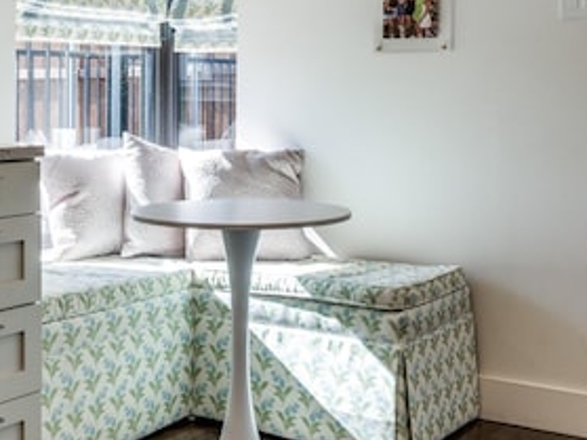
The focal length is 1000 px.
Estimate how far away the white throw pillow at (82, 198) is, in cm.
323.6
